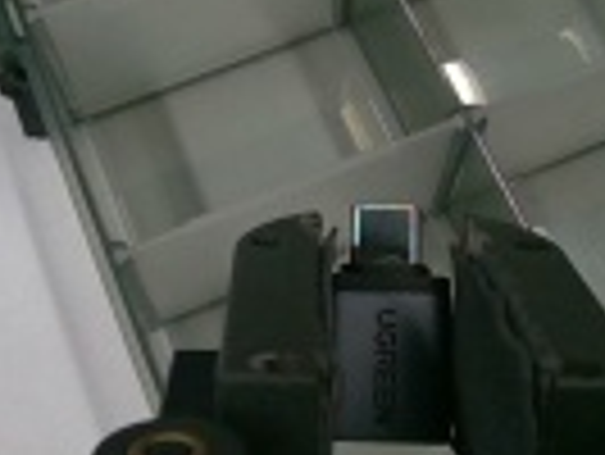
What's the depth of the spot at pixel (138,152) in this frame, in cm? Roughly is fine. That's 21 centimeters.
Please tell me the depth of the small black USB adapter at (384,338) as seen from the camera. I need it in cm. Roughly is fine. 9 centimeters from the camera.
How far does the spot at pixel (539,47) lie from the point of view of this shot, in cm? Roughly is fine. I'd say 22 centimeters.
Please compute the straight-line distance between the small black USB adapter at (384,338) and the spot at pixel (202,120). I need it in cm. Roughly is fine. Approximately 13 centimeters.
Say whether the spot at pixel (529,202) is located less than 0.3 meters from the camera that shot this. Yes.
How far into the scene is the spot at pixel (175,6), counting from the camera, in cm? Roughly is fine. It's 19 centimeters away.
